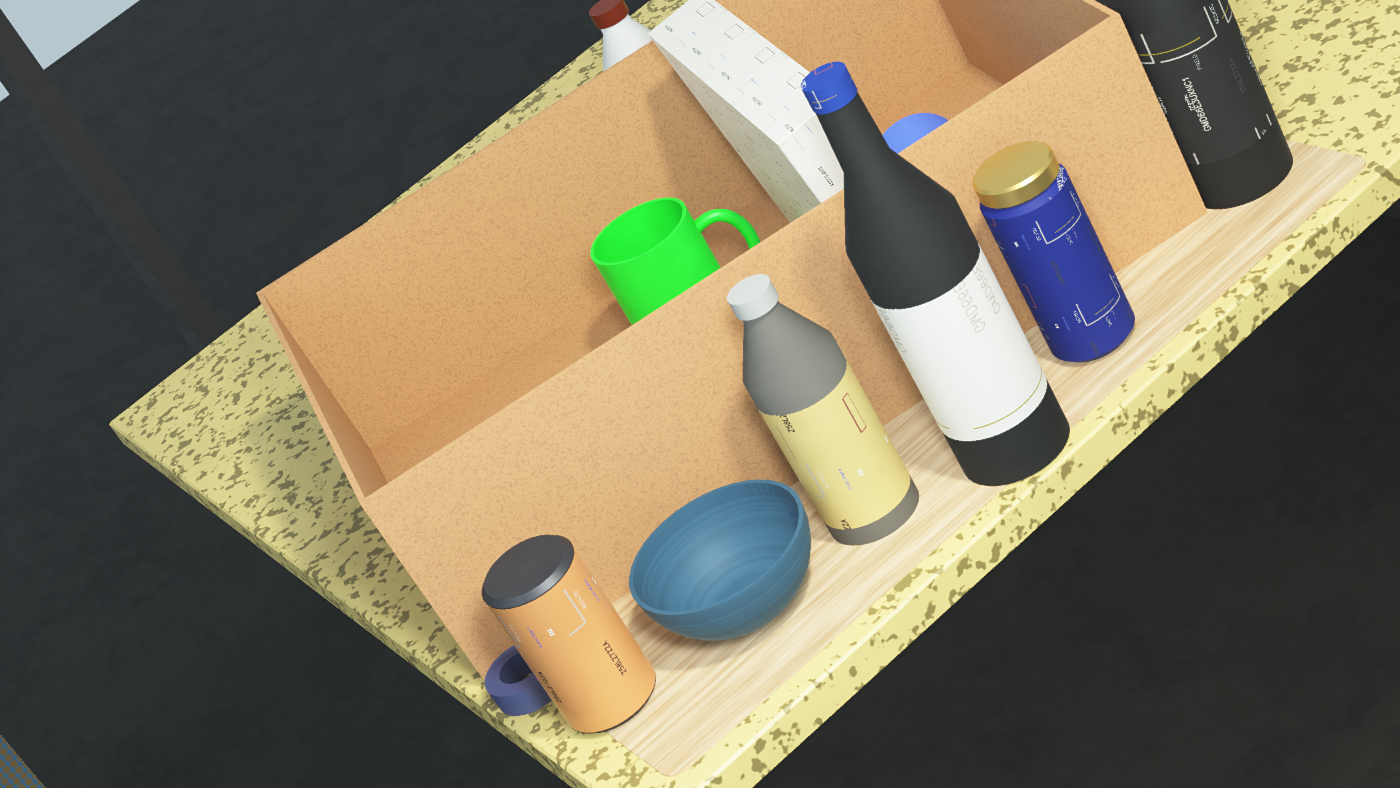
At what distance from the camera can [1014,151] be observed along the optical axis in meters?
1.681

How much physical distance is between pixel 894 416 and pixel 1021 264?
159mm

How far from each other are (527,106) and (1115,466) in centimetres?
86.4

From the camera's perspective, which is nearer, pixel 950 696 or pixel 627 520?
pixel 627 520

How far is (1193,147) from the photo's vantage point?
1.768 m

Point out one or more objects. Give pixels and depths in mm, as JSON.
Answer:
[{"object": "bowl", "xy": [724, 561], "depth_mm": 1717}, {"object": "can", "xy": [569, 633], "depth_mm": 1605}]

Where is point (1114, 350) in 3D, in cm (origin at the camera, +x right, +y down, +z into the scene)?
(27.8, -2.9, 172.0)

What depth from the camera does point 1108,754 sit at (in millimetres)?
2586

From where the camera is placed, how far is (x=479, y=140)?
98.46 inches

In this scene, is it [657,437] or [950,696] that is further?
[950,696]

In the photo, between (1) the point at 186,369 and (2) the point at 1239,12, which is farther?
(1) the point at 186,369

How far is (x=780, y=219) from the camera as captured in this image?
6.817 feet

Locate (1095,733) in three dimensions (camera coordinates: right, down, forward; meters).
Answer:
(0.404, 0.347, 2.619)

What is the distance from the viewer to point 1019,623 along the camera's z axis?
9.226ft

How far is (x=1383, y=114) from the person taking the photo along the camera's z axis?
5.888ft

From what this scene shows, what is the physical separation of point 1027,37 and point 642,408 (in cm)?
45.6

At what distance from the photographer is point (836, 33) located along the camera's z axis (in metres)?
2.091

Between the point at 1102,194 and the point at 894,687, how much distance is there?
3.802ft
